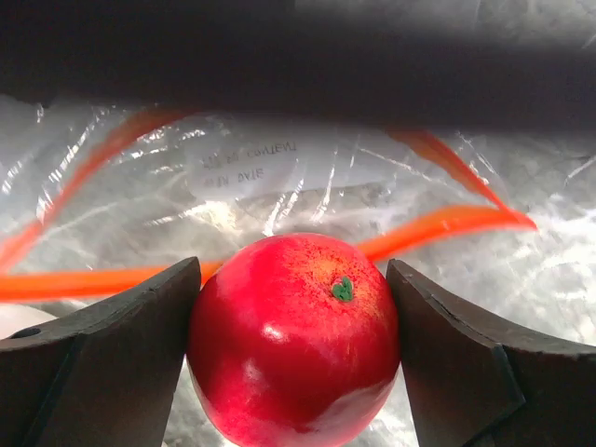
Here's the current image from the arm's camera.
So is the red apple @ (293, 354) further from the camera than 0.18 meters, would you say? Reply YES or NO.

NO

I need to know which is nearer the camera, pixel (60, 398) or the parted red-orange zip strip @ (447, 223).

pixel (60, 398)

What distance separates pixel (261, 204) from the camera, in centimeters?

about 18 centimeters

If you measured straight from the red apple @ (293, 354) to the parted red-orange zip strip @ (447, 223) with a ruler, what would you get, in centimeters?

about 10 centimeters

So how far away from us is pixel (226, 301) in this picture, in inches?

about 4 inches

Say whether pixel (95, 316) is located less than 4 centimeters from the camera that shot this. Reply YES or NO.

NO

